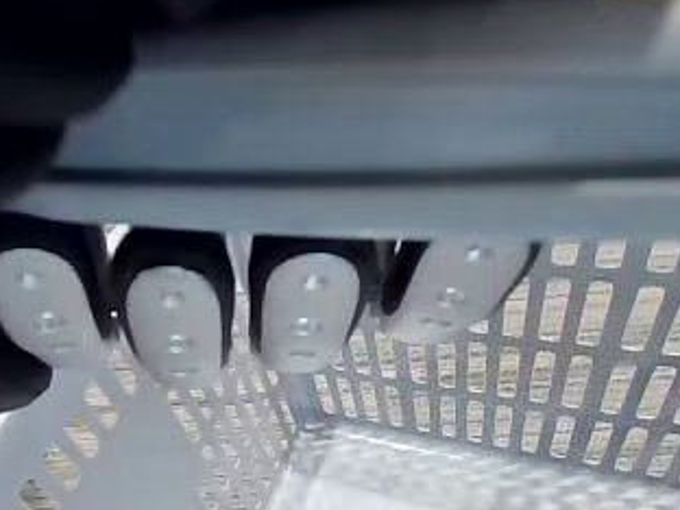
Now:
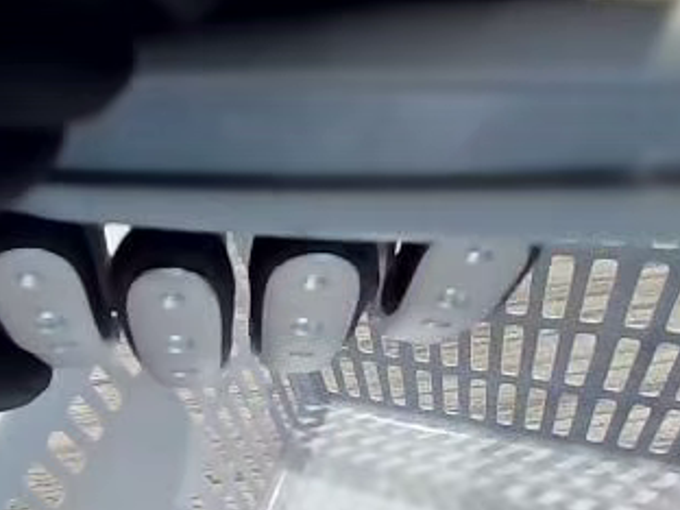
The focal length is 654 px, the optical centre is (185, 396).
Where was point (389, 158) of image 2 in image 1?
on the gripper
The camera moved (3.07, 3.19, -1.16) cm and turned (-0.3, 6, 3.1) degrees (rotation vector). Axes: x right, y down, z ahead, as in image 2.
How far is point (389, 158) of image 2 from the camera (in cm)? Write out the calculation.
Match in image 1: it moves with the camera, so can't triangulate
Estimated depth ≈ 5.8 cm
